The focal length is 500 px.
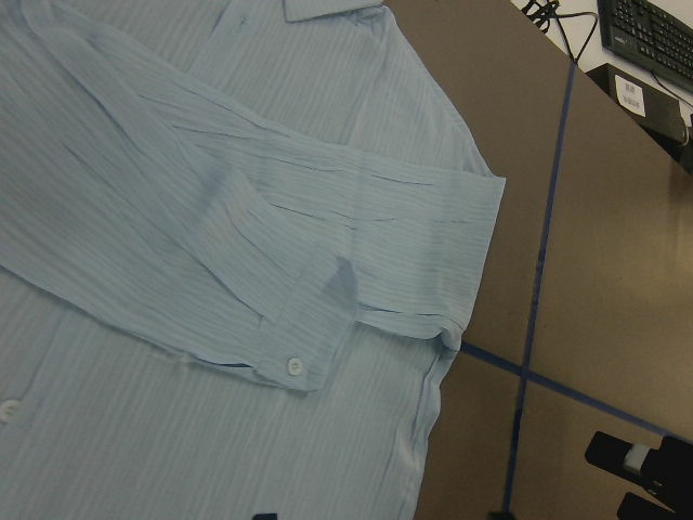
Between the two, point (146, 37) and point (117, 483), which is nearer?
point (117, 483)

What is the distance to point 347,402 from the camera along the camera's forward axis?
0.388 m

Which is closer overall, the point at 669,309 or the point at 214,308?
the point at 214,308

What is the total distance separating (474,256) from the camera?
473mm

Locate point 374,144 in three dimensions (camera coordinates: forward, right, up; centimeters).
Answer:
(43.8, 2.3, 10.3)

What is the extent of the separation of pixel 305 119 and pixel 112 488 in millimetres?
287

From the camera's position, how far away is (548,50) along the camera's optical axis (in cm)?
61.0

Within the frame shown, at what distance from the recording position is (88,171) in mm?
303

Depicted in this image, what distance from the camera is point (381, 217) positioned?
16.86 inches

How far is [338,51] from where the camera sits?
1.405 feet

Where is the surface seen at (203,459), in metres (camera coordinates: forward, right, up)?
(0.324, -0.093, -0.127)

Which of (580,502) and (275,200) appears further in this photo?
(580,502)

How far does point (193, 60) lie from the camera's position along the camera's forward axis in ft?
1.164

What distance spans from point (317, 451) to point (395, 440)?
71 mm

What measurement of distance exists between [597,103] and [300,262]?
0.504 meters

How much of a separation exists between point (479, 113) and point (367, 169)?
0.171 m

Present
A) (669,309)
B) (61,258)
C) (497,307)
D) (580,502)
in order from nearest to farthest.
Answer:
(61,258) < (497,307) < (580,502) < (669,309)

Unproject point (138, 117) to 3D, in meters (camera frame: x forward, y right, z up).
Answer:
(0.325, -0.135, 0.094)

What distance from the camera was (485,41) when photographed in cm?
54.3

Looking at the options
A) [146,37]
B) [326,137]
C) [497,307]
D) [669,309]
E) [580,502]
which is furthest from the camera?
[669,309]

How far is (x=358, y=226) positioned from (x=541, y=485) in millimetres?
327

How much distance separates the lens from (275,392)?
357 millimetres

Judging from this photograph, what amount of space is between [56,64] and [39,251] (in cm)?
11.4
